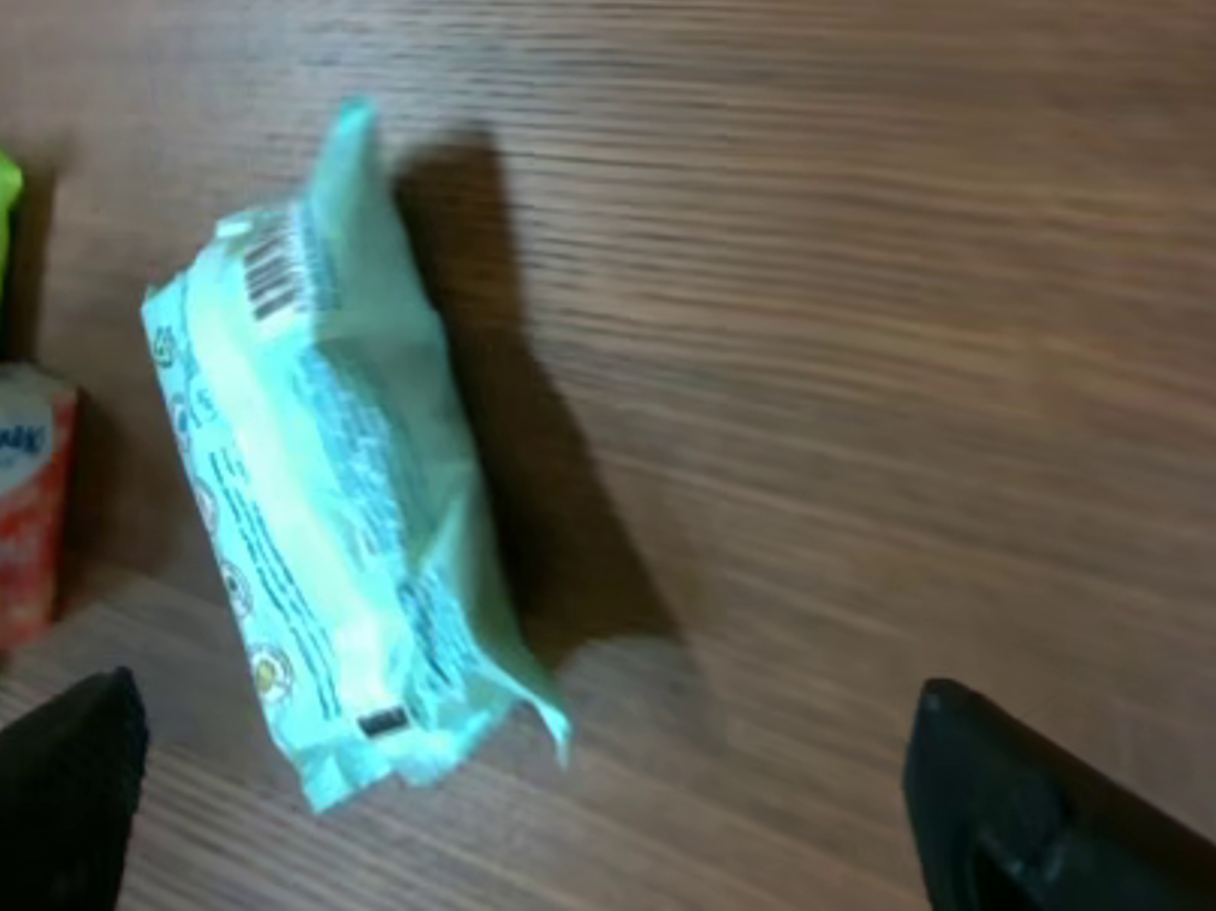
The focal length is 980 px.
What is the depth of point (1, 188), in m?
0.256
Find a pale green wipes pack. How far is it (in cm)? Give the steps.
Pixel: (297, 336)
Endpoints: (253, 209), (434, 776)
Span in the image = sqrt((434 - 253)**2 + (776 - 209)**2) = 595 px
Actual span ~ 11.5 cm
Depth = focal length * actual span / span in the image = 980 * 11.5 / 595 = 18.9 cm
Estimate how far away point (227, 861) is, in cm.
25.4
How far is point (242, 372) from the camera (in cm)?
18.8
